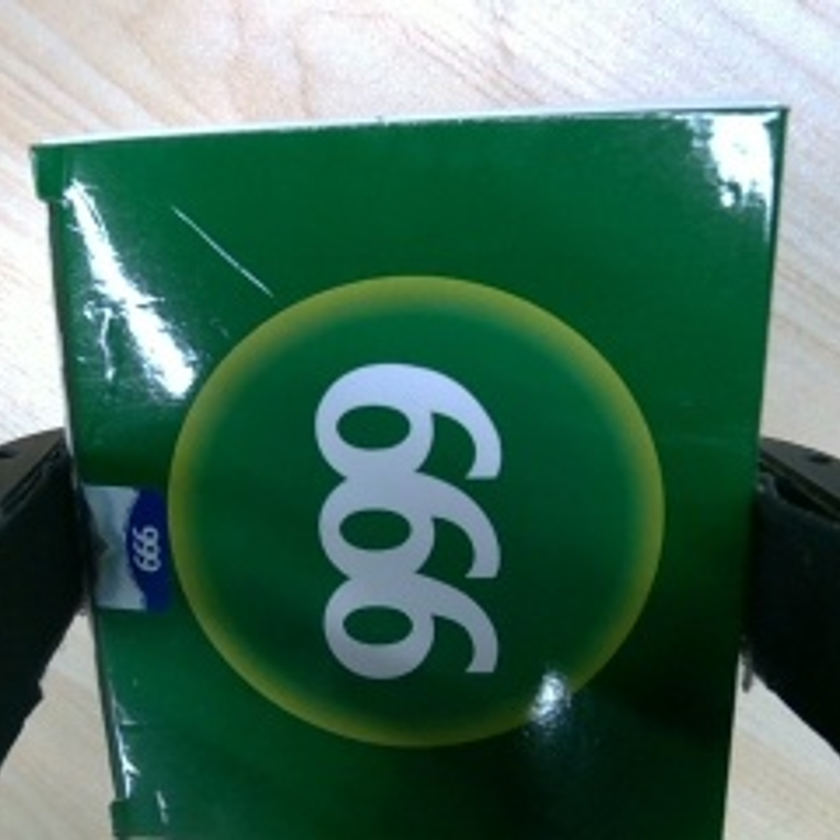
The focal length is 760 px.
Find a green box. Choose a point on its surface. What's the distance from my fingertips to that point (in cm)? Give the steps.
Where the fingertips would meet: at (387, 463), depth: about 11.2 cm
Green box: at (414, 323), depth: about 6.9 cm
Ahead = object depth - fingertip depth = 6.9 - 11.2 = -4.3 cm
Right of the fingertips: about -0.1 cm
Down from the fingertips: about -1.5 cm
Distance = sqrt(ahead^2 + right^2 + down^2) = sqrt((-4.3)^2 + (-0.1)^2 + (-1.5)^2) = 4.6 cm
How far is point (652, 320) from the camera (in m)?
0.067
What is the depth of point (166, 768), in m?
0.082
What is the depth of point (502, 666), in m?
0.076
